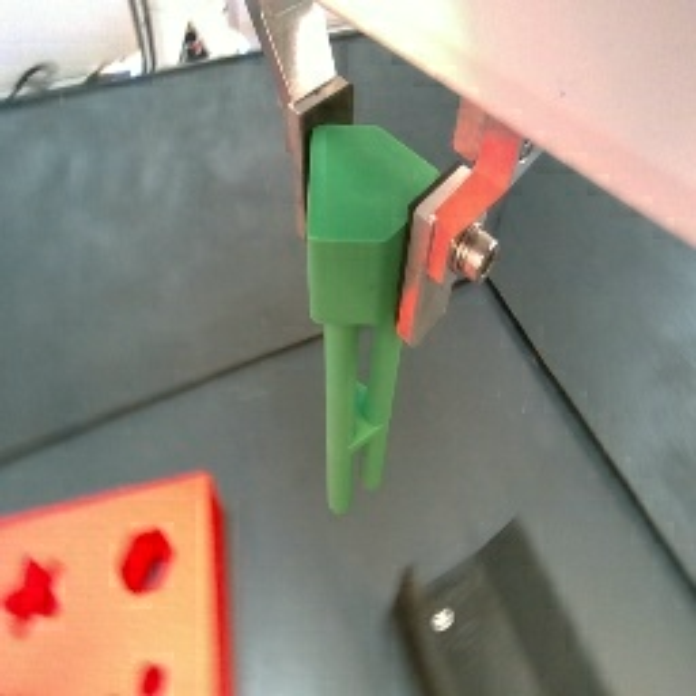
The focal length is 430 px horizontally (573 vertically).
Query: the depth at the spot at pixel (515, 210)? No need to be exact.
Result: 46 cm
Query: How much more distant from the viewpoint is the spot at pixel (88, 294) than the spot at pixel (88, 515)? No need to be exact.
Result: 7 cm
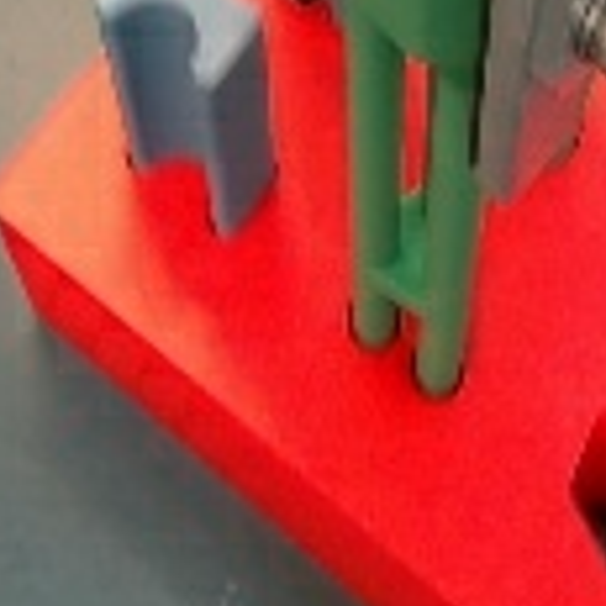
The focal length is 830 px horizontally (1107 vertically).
Query: the depth at the spot at pixel (339, 392)? No need to be exact.
Result: 22 cm
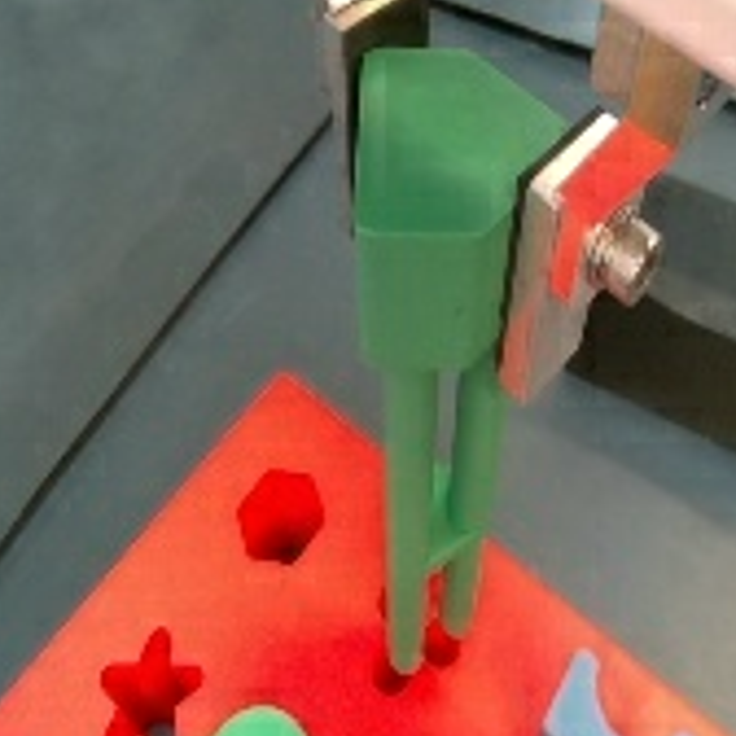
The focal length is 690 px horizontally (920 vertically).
Query: the depth at the spot at pixel (370, 584)? No need to be exact.
Result: 26 cm
